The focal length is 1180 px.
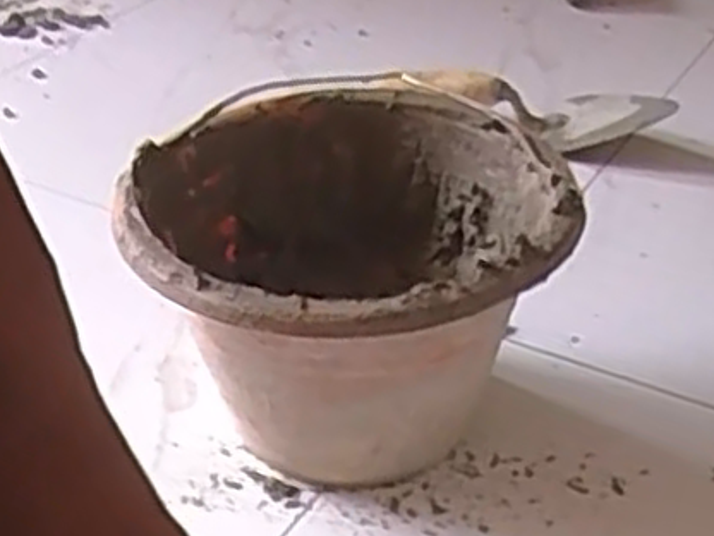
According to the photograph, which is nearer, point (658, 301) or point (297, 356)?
point (297, 356)

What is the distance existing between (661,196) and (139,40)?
628 mm

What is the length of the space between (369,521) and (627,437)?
0.177 meters

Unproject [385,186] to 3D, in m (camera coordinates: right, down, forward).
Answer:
(0.018, -0.054, 0.771)

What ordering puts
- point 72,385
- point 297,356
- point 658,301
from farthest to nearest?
point 658,301 > point 297,356 > point 72,385

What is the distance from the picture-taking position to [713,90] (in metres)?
1.159

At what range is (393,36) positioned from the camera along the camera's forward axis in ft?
4.170

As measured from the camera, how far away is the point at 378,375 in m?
0.623

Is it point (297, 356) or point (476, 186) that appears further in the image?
point (476, 186)

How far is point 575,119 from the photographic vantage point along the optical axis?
1.066 metres

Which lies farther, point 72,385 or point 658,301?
point 658,301

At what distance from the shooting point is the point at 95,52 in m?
1.305

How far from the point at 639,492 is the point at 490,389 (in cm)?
11.9

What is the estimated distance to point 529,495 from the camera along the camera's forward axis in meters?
0.692

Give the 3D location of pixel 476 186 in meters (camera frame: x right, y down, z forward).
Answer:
(0.076, -0.052, 0.748)

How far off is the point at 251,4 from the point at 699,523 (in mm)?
911

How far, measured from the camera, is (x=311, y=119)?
0.772m

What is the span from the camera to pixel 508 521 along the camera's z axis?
678mm

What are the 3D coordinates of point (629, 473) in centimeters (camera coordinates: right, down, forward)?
(16.3, 12.3, 70.9)

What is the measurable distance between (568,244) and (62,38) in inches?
34.05

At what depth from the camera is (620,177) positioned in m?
1.008

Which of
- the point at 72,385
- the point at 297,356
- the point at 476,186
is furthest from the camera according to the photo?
the point at 476,186

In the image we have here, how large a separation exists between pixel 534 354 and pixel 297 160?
0.213 m
